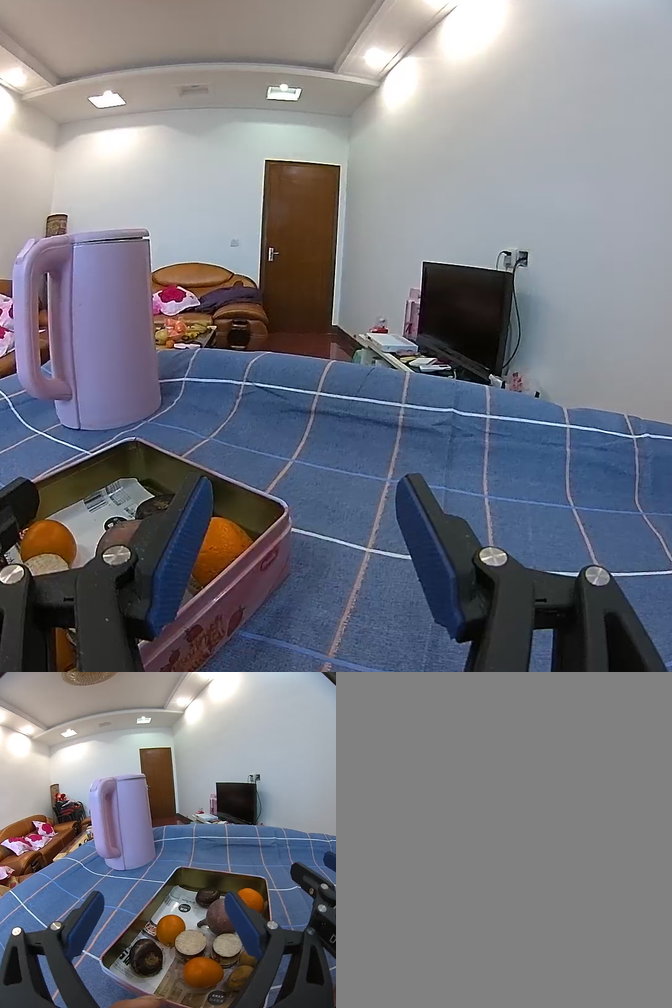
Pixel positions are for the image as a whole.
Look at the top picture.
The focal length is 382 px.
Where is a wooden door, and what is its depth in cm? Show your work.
Pixel: (300, 245)
Endpoints: (262, 245), (336, 249)
Span in the image = √((336 - 262)² + (249 - 245)²) = 74 px
Real span ≈ 86.1 cm
Depth = focal length × real span / span in the image = 382 × 86.1 / 74 = 444.5 cm
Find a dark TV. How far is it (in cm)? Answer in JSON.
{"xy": [468, 314], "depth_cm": 165.5}
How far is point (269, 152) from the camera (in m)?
3.797
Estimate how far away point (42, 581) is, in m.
0.065
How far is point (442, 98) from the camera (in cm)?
183.8
